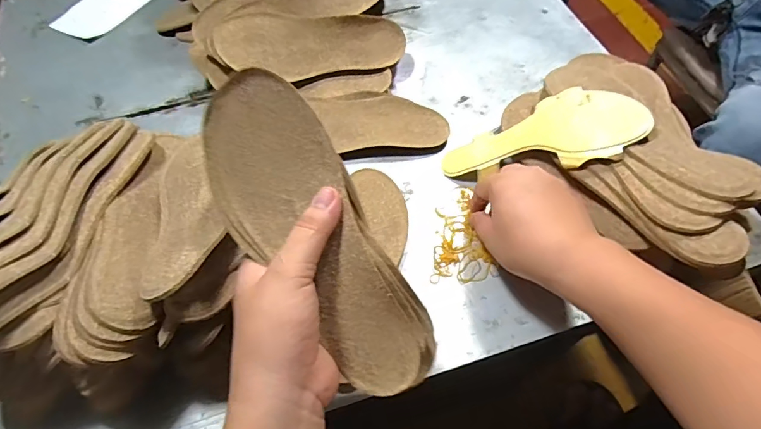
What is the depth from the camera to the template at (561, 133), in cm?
50.1
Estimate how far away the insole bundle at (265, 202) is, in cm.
33.2
